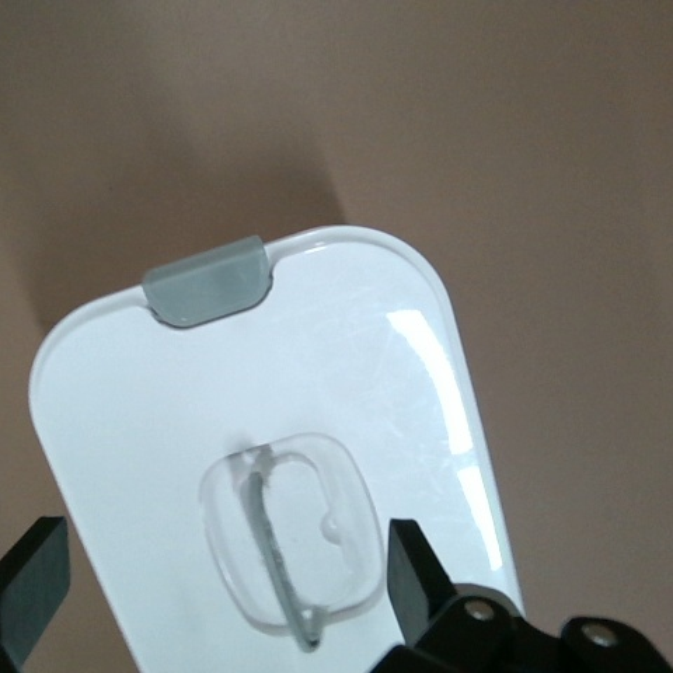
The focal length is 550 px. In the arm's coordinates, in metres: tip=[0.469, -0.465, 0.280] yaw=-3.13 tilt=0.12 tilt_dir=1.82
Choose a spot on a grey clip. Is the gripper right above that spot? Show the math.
Grey clip: at (216, 283)
Going straight down, the gripper lands at: (236, 407)
Gap right in the picture ≈ -0.007 m
Gap up in the picture ≈ 0.068 m
Picture right, in the arm's axes = (cos(yaw), sin(yaw)) = (cos(-3.13), sin(-3.13)) = (-1.000, -0.012)
Picture up, in the arm's axes = (-sin(yaw), cos(yaw)) = (0.012, -1.000)
Move = gap right × picture right + gap up × picture up = -0.007 × (-1.000, -0.012) + 0.068 × (0.012, -1.000) = (0.008, -0.068) m
New position = tip + move = (0.469, -0.465) + (0.008, -0.068) = (0.477, -0.533) m
Length of the move = √(0.008² + (-0.068)²) = 0.068 m
Lined up (within 0.02 m)? 0.068 ≥ 0.02, so no
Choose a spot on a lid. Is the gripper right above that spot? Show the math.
Lid: at (250, 407)
Going straight down, the gripper lands at: (236, 407)
Gap right in the picture ≈ 0.007 m
Gap up in the picture ≈ 0.000 m
Picture right, in the arm's axes = (cos(yaw), sin(yaw)) = (cos(-3.13), sin(-3.13)) = (-1.000, -0.012)
Picture up, in the arm's axes = (-sin(yaw), cos(yaw)) = (0.012, -1.000)
Move = gap right × picture right + gap up × picture up = 0.007 × (-1.000, -0.012) + 0.000 × (0.012, -1.000) = (-0.007, 0.000) m
New position = tip + move = (0.469, -0.465) + (-0.007, 0.000) = (0.462, -0.465) m
Length of the move = √((-0.007)² + 0.000²) = 0.007 m
Lined up (within 0.02 m)? 0.007 < 0.02, so yes
